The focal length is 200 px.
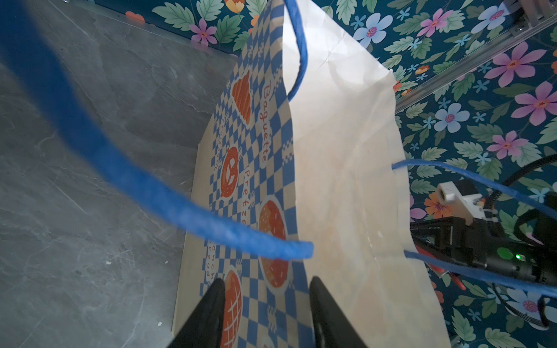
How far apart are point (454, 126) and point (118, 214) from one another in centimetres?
89.9

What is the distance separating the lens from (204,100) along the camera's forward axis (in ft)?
1.318

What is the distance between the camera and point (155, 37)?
0.388 metres

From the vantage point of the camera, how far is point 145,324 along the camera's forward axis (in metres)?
0.255

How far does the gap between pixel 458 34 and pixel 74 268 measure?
0.919 meters

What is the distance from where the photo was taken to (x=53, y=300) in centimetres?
21.8

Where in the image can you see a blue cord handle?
[118,168]

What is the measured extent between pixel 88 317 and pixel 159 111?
0.297m

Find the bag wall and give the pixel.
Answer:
[340, 150]

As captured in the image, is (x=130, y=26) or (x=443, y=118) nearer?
(x=130, y=26)

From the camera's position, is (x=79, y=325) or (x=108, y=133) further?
(x=108, y=133)

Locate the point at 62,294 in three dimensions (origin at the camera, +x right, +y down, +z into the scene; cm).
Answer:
(-26.2, 13.6, 22.4)

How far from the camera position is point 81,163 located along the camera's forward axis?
0.268m

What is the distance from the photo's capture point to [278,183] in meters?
0.095

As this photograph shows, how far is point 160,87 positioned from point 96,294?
321mm

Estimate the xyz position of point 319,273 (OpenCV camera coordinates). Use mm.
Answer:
(46, 107, 229)

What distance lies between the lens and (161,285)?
27.7 centimetres

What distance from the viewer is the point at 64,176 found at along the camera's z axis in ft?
0.834

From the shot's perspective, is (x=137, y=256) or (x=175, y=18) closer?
(x=137, y=256)
